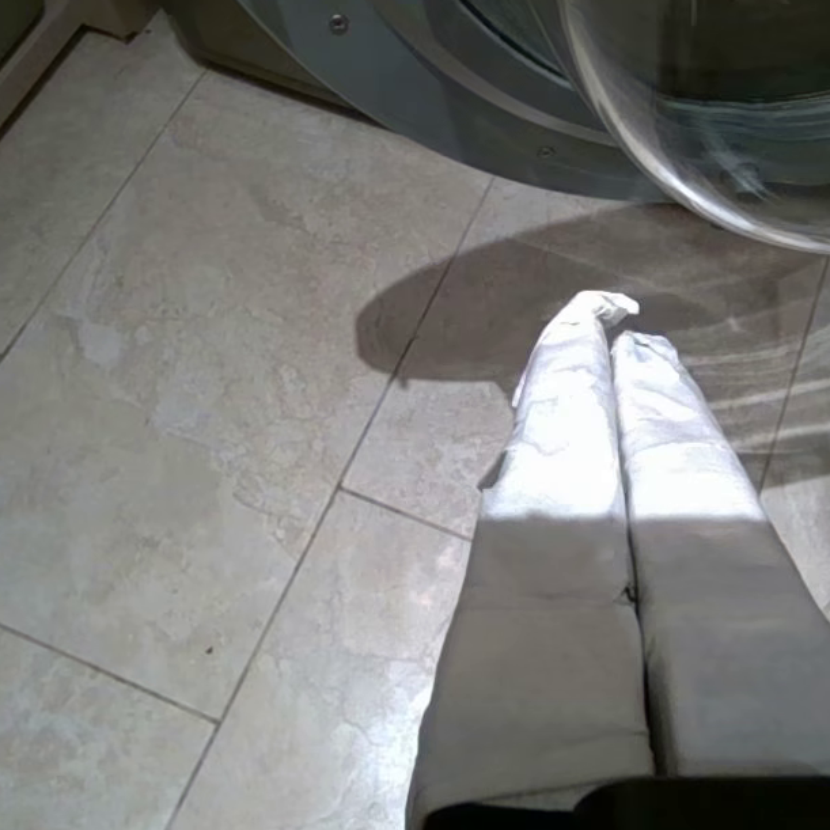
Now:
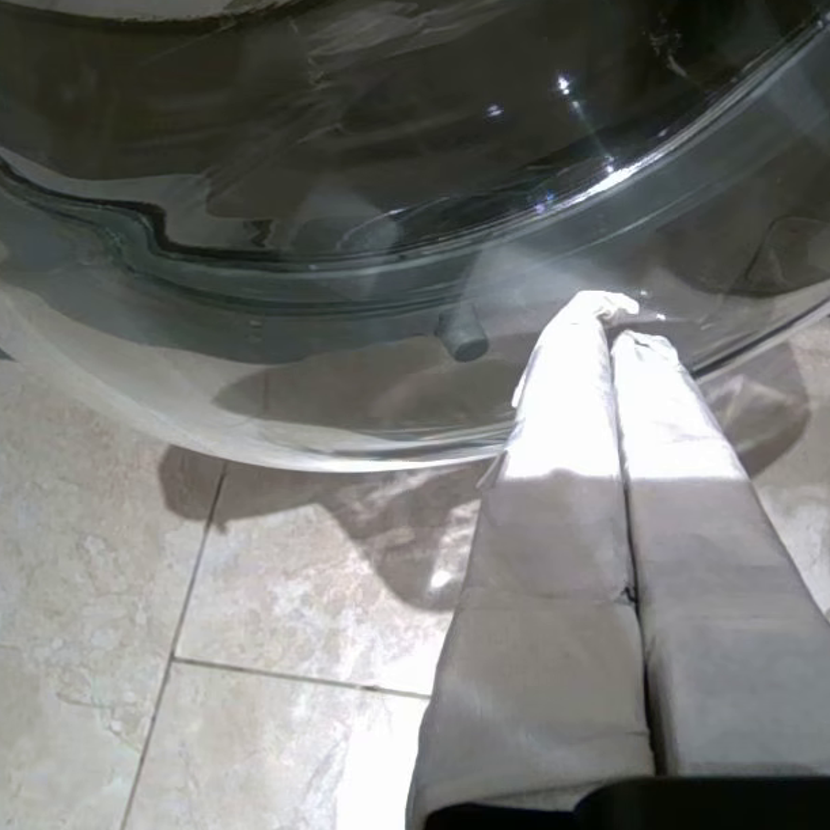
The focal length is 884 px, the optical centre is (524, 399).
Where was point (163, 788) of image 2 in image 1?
[311, 597]
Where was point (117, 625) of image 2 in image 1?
[296, 447]
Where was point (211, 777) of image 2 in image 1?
[355, 597]
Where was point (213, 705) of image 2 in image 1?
[368, 536]
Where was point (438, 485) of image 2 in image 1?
hidden
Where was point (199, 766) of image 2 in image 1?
[346, 586]
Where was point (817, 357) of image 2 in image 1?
out of view
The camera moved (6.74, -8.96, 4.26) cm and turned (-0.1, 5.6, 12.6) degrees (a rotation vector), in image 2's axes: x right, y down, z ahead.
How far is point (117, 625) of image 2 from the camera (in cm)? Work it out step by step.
Match in image 1: (296, 447)
Lens distortion: small
With the camera's turn undone = (296, 447) rotated by (0.1, -5.6, -12.6) degrees = (218, 507)
Parallax in y = 507 - 625 = -118 px
Pixels from centre = 507 - 399 = 108 px
Depth = (focal length * move down - pixels from centre * move ahead) / parallax = (884 * (-8.96) - 108 * 4.26) / (-118) = (-7920.64 - 460.08) / (-118) = -8380.72 / (-118) = 71.0 cm
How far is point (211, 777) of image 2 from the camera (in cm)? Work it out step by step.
Match in image 1: (355, 597)
Lens distortion: small
With the camera's turn undone = (355, 597) rotated by (0.1, -5.6, -12.6) degrees = (313, 642)
Parallax in y = 642 - 777 = -135 px
Pixels from centre = 642 - 399 = 243 px
Depth = (focal length * move down - pixels from centre * move ahead) / parallax = (884 * (-8.96) - 243 * 4.26) / (-135) = (-7920.64 - 1035.18) / (-135) = -8955.82 / (-135) = 66.3 cm
